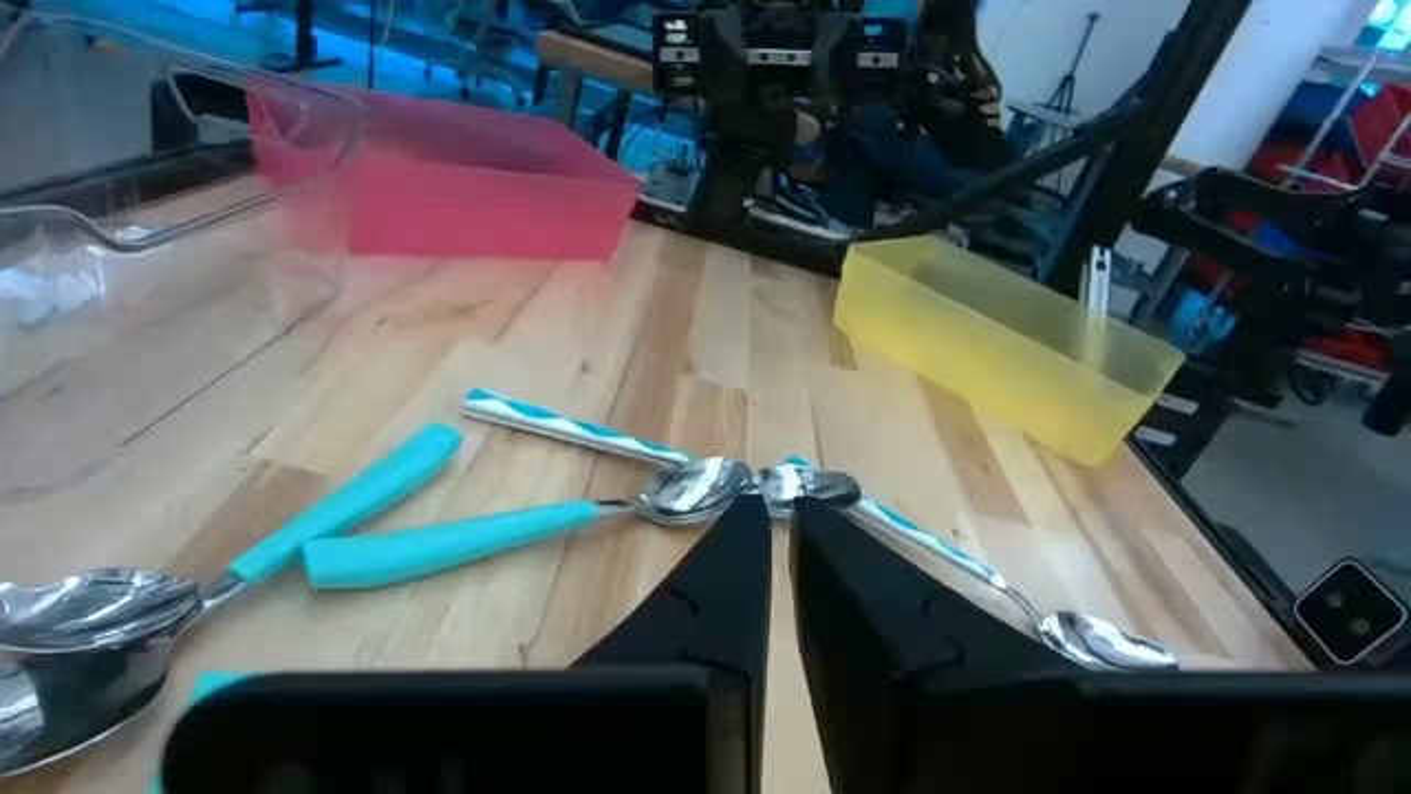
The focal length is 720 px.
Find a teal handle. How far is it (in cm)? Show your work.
Pixel: (393, 477)
Edges: (243, 581), (459, 432)
Span in pixels = sqrt((459 - 243)**2 + (581 - 432)**2) = 262 px
Actual span ~ 10.2 cm
Depth = focal length * actual span / span in pixels = 720 * 10.2 / 262 = 28.0 cm
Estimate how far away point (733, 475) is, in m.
0.34
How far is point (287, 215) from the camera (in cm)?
33.7
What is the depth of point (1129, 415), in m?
0.48
